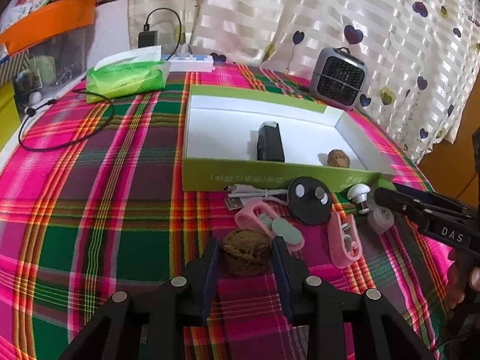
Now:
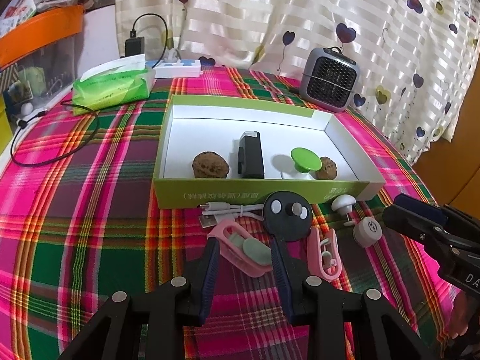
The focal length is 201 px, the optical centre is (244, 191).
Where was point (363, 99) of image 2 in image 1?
[369, 99]
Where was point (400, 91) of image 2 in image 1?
[405, 92]
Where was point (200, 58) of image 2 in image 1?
[212, 54]
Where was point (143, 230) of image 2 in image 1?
[167, 212]
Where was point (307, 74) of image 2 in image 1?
[317, 72]
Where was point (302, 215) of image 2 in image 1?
[323, 201]
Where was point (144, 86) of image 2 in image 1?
[160, 77]
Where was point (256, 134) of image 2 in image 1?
[276, 124]
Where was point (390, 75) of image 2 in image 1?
[395, 76]
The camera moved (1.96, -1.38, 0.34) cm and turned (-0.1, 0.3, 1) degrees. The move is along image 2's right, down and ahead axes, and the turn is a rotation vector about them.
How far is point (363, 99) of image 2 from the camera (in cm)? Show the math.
Match in image 1: (369, 99)
Lens distortion: too large to triangulate
Depth by eye ≈ 54.3 cm
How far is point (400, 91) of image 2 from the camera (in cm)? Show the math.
Match in image 1: (405, 92)
Lens distortion: too large to triangulate
Depth by eye ≈ 51.6 cm
